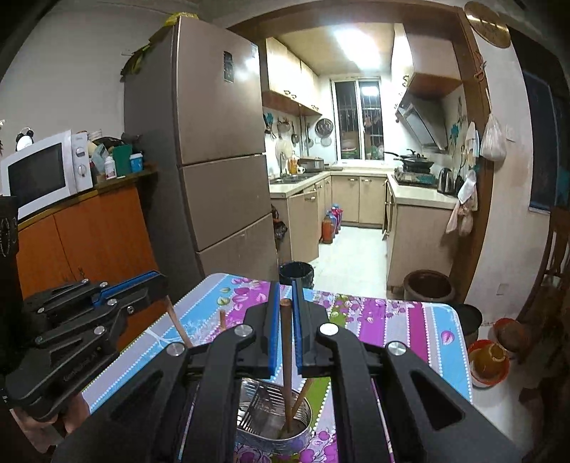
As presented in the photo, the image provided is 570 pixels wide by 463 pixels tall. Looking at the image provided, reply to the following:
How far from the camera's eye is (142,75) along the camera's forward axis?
0.674 metres

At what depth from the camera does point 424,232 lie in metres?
1.294

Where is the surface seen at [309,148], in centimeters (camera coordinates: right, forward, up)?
(36.1, 320.6, 135.3)

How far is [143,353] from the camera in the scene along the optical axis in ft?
1.270

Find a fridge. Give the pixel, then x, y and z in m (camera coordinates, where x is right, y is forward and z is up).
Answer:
(214, 142), at (-0.298, 0.815, 0.384)

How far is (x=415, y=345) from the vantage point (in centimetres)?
36.8

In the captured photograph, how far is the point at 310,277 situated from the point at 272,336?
1504 mm

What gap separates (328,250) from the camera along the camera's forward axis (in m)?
2.403

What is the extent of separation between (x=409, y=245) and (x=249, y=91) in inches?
55.40

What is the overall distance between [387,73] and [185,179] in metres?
3.271

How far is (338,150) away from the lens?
314.8 cm

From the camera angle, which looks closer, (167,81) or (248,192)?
(167,81)

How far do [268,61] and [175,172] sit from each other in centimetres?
146.8

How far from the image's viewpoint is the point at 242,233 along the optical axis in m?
1.056

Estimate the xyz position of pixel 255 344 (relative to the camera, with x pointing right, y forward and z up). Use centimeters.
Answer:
(-1.2, 7.5, -4.1)

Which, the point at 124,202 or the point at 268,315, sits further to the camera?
the point at 124,202

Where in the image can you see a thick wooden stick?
(286,356)

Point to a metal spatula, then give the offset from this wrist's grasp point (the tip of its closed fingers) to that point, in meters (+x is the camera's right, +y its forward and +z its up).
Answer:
(264, 401), offset (-0.032, 0.112, -0.196)

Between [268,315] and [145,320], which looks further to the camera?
[145,320]

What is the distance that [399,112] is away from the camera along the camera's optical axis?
6.924ft
